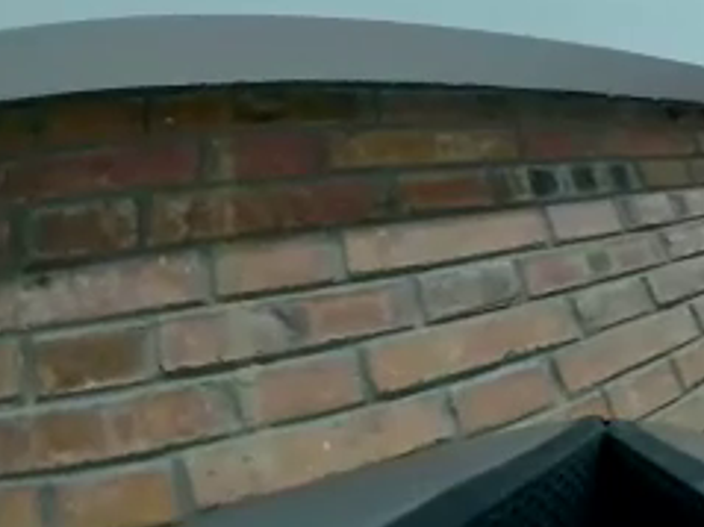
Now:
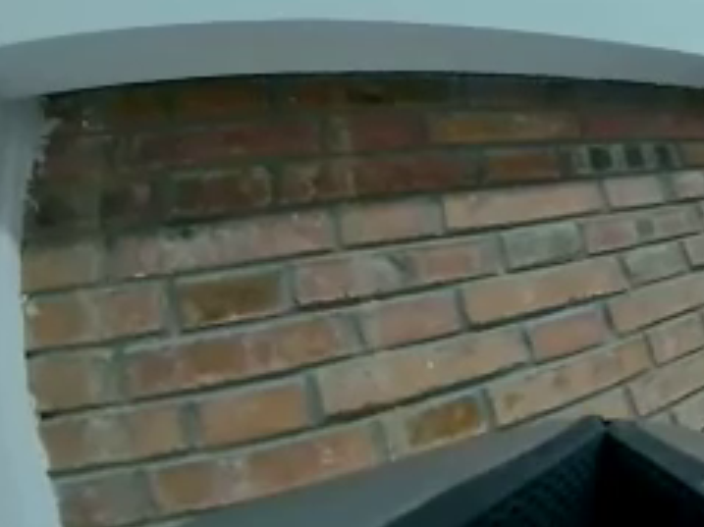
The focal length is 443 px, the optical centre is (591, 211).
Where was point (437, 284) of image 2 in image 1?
[335, 342]
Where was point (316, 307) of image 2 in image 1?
[184, 374]
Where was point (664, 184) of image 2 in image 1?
[621, 209]
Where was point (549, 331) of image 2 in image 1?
[481, 395]
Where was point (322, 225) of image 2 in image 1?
[193, 270]
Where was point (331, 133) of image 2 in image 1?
[210, 160]
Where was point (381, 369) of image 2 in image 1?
[263, 451]
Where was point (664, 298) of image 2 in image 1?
[624, 345]
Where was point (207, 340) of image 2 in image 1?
[63, 410]
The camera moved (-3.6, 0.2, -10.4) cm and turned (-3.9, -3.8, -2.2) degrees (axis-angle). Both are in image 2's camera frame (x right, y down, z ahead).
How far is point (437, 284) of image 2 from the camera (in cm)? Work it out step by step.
Same point in image 1: (335, 342)
Lens distortion: too large to triangulate
Estimated depth ~ 49.4 cm
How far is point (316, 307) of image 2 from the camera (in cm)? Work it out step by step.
Same point in image 1: (184, 374)
Lens distortion: too large to triangulate
Estimated depth ~ 41.9 cm
